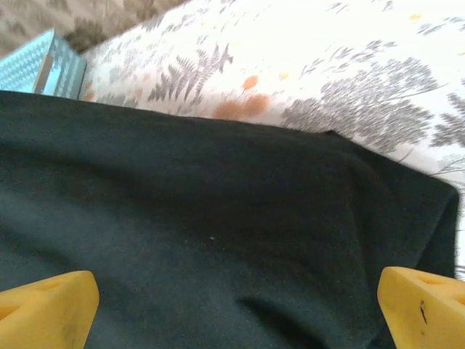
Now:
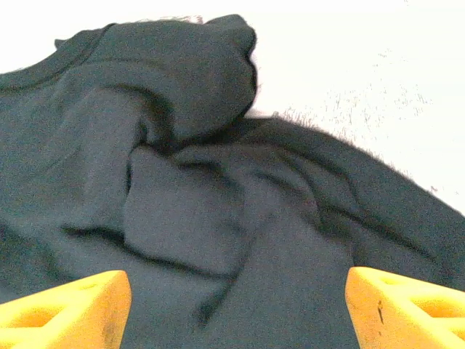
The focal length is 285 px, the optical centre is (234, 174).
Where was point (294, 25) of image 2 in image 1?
[298, 46]
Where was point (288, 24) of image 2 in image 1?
[294, 46]
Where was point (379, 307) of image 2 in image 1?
on the gripper
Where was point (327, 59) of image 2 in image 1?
[326, 62]
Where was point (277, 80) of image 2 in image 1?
[287, 87]
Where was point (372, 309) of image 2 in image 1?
on the gripper
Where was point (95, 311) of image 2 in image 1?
on the gripper
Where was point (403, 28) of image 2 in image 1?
[390, 22]
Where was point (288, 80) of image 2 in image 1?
[295, 85]
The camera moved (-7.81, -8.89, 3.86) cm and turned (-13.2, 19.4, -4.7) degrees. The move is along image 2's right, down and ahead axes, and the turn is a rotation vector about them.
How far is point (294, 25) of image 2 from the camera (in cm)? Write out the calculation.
Same point in image 1: (298, 46)
Lens distortion: small
With the camera's turn undone = (298, 46) rotated by (13.2, -19.4, 4.7) degrees = (216, -37)
Shift in x = 216 - 294 = -78 px
Pixels from centre = 216 - 234 = -18 px
Depth = (focal length × move right - pixels from centre × move ahead) / shift = (285 × (-7.81) - (-18) × 3.86) / (-78) = (-2225.85 - (-69.48)) / (-78) = -2156.37 / (-78) = 27.6 cm
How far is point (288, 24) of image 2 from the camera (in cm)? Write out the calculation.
Same point in image 1: (294, 46)
Lens distortion: small
With the camera's turn undone = (294, 46) rotated by (13.2, -19.4, 4.7) degrees = (212, -38)
Shift in x = 212 - 288 = -76 px
Pixels from centre = 212 - 234 = -22 px
Depth = (focal length × move right - pixels from centre × move ahead) / shift = (285 × (-7.81) - (-22) × 3.86) / (-76) = (-2225.85 - (-84.92)) / (-76) = -2140.93 / (-76) = 28.2 cm
